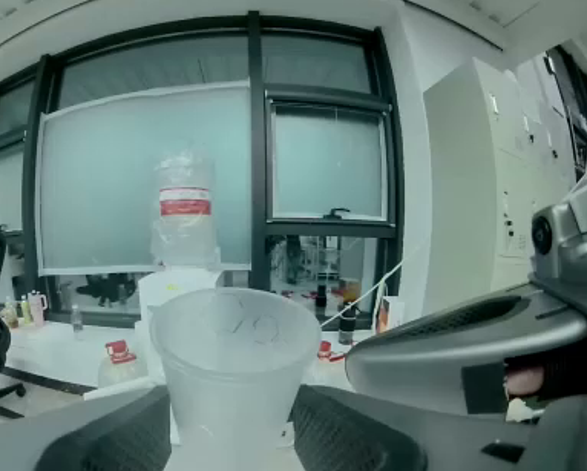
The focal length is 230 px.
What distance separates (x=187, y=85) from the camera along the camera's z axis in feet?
4.328

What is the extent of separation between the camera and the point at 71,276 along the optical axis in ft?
3.962

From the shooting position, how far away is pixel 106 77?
124.9 cm

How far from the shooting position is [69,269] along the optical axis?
3.701 ft

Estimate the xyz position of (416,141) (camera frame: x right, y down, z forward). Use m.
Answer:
(0.757, -0.575, 1.386)

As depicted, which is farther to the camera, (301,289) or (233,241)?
(301,289)

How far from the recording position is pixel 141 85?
51.61 inches

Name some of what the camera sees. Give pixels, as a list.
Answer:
- cup (232,364)

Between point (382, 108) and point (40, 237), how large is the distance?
2.573 meters

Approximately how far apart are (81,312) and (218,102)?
5.929 feet

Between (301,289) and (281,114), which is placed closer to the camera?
(281,114)

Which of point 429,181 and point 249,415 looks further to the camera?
point 429,181

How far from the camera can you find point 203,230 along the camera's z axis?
81.3 centimetres

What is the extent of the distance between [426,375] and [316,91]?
1.643m

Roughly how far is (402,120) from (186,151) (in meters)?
1.406

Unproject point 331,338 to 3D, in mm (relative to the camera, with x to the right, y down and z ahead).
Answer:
(248, 600, 1311)

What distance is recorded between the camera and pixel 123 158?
1233 mm

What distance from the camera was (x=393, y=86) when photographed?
1.522 metres
